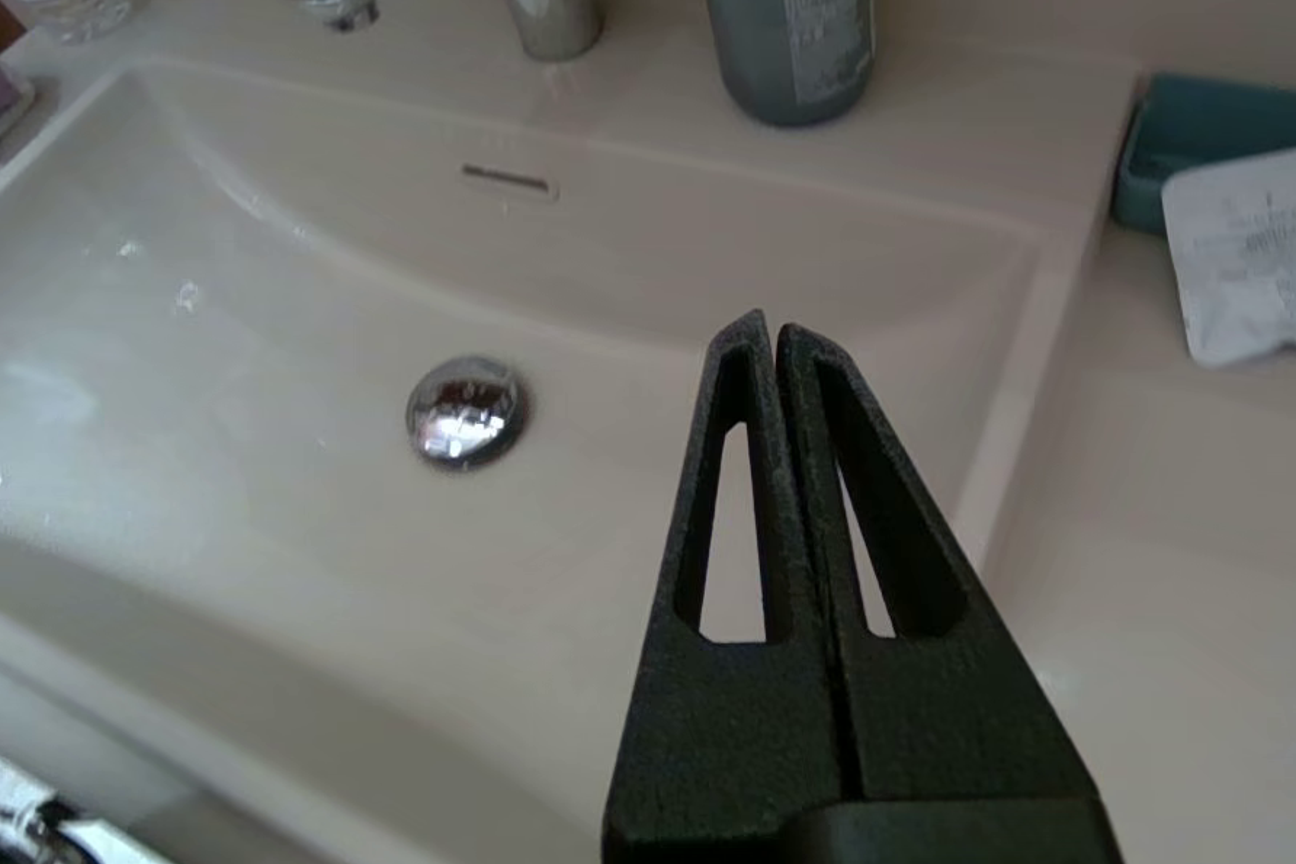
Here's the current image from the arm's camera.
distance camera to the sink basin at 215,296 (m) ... 0.605
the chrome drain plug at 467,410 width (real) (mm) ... 71
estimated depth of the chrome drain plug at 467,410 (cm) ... 52.0
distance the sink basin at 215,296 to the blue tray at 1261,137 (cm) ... 60.3
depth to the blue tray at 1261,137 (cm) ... 40.5
